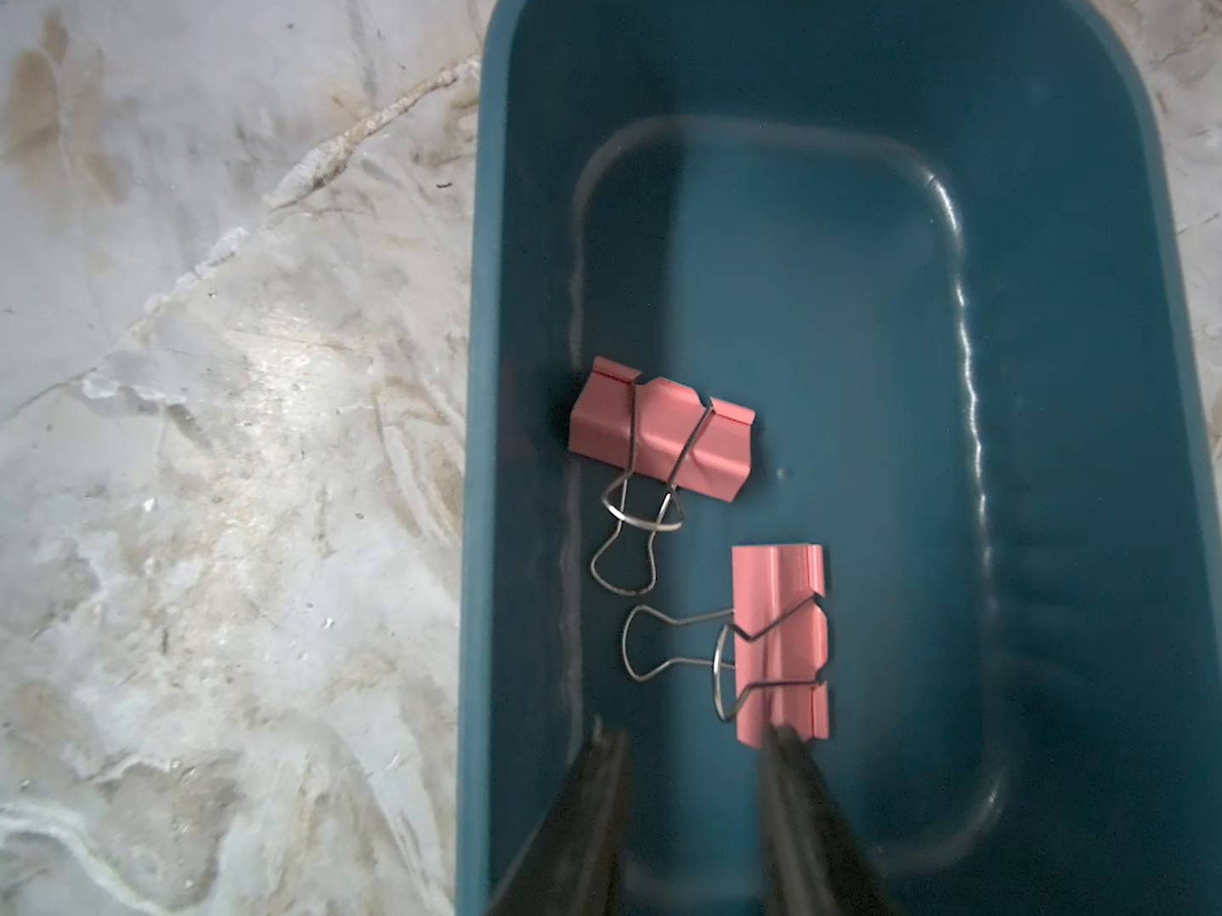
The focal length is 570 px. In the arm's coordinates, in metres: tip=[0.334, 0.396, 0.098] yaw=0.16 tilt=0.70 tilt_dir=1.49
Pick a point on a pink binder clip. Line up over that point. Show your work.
Pink binder clip: at (647, 427)
Spot straight below the gripper: (649, 672)
Error right in the picture ≈ -0.005 m
Error up in the picture ≈ 0.064 m
Picture right, in the arm's axes = (cos(yaw), sin(yaw)) = (cos(0.16), sin(0.16)) = (0.987, 0.159)
Picture up, in the arm's axes = (-sin(yaw), cos(yaw)) = (-0.159, 0.987)
Move = error right × picture right + error up × picture up = -0.005 × (0.987, 0.159) + 0.064 × (-0.159, 0.987) = (-0.015, 0.062) m
Target = tip + move = (0.334, 0.396) + (-0.015, 0.062) = (0.319, 0.458) m
Distance to move = √((-0.015)² + 0.062²) = 0.064 m
Lined up before the move (within 0.02 m)? 0.064 ≥ 0.02, so no
